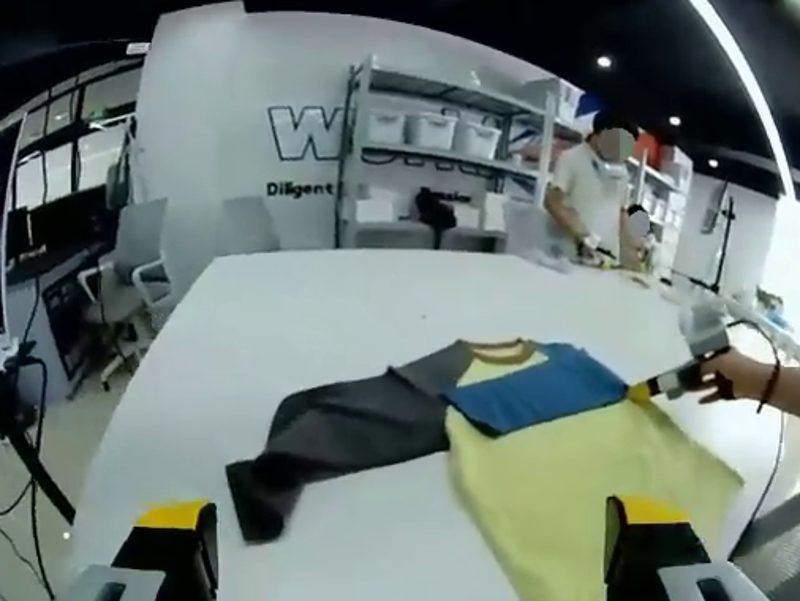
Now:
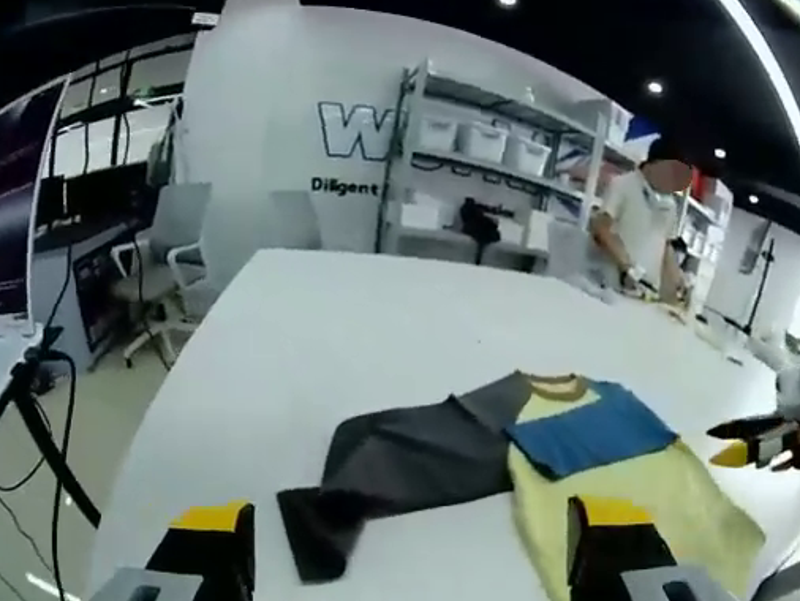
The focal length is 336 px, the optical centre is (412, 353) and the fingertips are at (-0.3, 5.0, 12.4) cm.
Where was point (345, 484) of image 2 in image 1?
[285, 452]
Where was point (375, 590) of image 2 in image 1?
[314, 549]
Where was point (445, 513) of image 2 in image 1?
[382, 473]
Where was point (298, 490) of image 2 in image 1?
[243, 461]
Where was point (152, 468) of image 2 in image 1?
[120, 460]
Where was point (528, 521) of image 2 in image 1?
[466, 477]
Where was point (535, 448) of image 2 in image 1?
[474, 409]
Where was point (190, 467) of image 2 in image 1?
[152, 454]
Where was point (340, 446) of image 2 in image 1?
[282, 420]
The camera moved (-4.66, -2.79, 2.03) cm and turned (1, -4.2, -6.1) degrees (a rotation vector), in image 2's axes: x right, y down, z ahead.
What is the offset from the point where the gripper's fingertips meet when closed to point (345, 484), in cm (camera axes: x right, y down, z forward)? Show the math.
In image 1: (285, 452)
Lens distortion: too large to triangulate
Estimated depth ~ 26.5 cm
Right of the camera ~ -5.7 cm
Down from the camera ~ 11.1 cm
From the fingertips = (right, down, depth) - fingertips = (-5.7, 11.1, 26.5) - (-0.3, 5.0, 12.4) = (-5.4, 6.1, 14.1) cm
Between the fingers? no
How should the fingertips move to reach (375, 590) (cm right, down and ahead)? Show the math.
In image 1: (314, 549)
Lens distortion: too large to triangulate
Estimated depth ~ 19.3 cm
Right of the camera ~ -2.6 cm
Down from the camera ~ 16.7 cm
From the fingertips = (right, down, depth) - fingertips = (-2.6, 16.7, 19.3) - (-0.3, 5.0, 12.4) = (-2.3, 11.7, 6.9) cm
Between the fingers? no
